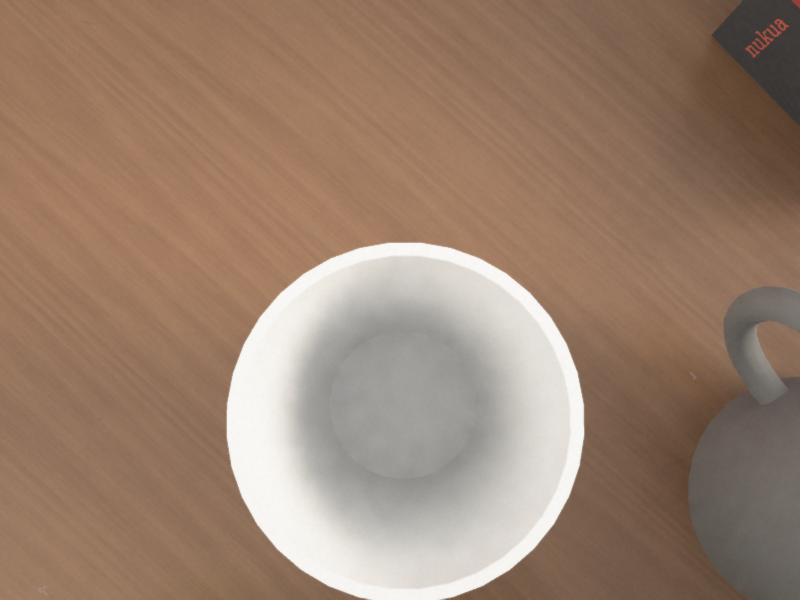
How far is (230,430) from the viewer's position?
7.71 inches

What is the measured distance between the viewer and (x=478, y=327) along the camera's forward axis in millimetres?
247

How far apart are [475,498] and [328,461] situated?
5.1 cm

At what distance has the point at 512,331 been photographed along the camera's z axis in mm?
221

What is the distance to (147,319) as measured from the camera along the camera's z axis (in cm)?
30.6

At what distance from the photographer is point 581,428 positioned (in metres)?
0.196

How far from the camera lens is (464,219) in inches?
12.19

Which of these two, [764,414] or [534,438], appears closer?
[534,438]

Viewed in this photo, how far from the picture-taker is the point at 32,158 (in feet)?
1.022

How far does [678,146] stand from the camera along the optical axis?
0.312 metres

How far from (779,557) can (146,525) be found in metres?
0.203

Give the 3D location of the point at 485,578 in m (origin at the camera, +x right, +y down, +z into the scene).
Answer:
(0.019, 0.063, 0.193)

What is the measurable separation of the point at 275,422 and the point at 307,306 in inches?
1.40

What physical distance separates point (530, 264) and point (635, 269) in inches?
1.49

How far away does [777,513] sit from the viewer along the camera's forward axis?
0.230 meters

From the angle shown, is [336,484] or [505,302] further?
[336,484]

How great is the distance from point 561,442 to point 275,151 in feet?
0.537

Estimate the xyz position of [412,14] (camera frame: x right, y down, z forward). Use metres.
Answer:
(0.005, -0.105, 0.316)

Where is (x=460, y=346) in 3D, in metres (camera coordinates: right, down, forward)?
(0.020, 0.016, 0.286)

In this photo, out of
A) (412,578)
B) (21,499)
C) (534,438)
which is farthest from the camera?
(21,499)

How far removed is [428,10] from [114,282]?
152mm

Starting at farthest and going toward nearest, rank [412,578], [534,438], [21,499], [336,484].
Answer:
[21,499], [336,484], [534,438], [412,578]

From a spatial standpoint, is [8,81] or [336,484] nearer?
[336,484]
